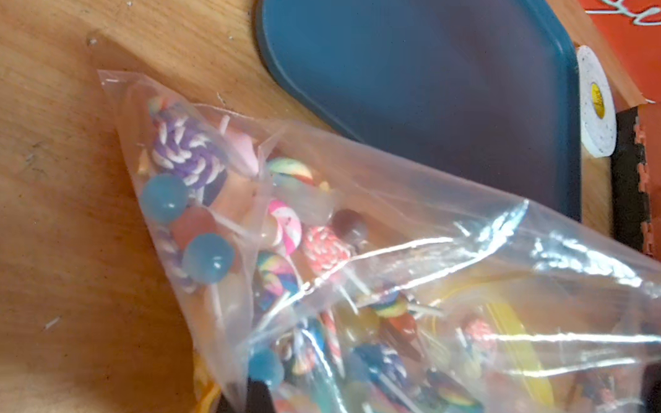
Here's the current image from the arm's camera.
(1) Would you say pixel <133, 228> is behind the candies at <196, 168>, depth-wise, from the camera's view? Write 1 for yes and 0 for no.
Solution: 1
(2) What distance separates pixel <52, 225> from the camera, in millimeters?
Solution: 131
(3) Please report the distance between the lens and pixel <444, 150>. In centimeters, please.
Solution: 31.7
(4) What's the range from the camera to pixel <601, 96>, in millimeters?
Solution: 571
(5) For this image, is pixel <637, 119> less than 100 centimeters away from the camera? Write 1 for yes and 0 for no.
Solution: 1
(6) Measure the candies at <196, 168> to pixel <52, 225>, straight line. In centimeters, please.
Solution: 5.7
